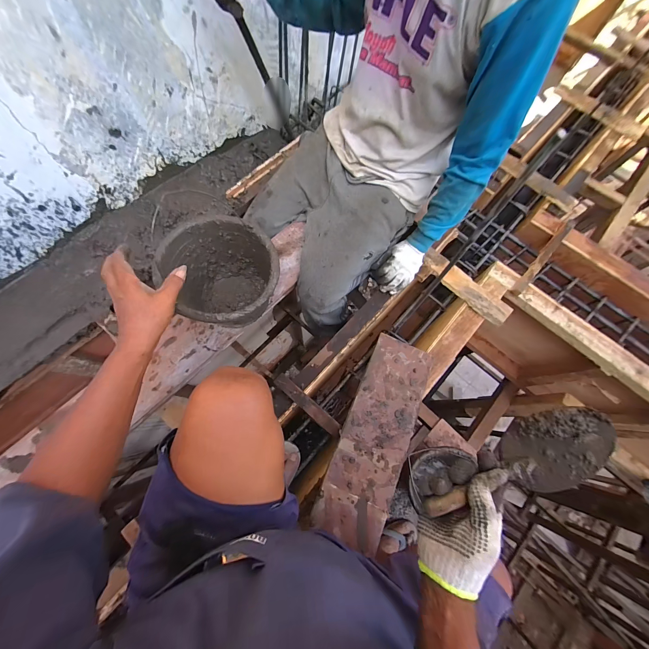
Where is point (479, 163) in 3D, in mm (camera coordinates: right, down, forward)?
(305, -317, 539)

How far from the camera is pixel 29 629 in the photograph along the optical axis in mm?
155

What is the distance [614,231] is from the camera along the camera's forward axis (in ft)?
4.465

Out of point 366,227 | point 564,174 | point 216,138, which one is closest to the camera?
point 366,227

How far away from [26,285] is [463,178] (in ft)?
3.642

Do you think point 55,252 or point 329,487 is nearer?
point 329,487

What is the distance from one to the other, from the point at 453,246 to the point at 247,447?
34.46 inches

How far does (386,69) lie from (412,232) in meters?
0.338

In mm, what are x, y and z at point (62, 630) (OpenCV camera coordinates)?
(-157, 183, 163)

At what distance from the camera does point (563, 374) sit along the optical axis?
887 millimetres

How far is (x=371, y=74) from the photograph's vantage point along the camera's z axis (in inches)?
21.87

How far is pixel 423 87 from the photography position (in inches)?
19.73

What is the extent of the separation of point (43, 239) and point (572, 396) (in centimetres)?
160.4

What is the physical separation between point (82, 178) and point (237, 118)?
0.499 metres

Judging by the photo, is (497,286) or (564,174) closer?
(497,286)

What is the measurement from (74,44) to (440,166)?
0.811m

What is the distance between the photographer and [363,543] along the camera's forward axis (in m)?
0.546

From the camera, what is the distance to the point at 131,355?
0.355 m

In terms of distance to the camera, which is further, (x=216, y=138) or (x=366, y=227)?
(x=216, y=138)

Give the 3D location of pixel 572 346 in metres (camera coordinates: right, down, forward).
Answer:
(0.708, 0.064, 0.781)

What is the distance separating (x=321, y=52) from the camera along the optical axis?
3.158 feet

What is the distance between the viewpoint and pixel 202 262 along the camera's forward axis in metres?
0.659

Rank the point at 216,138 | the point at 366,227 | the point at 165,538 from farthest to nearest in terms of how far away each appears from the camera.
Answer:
the point at 216,138 → the point at 366,227 → the point at 165,538
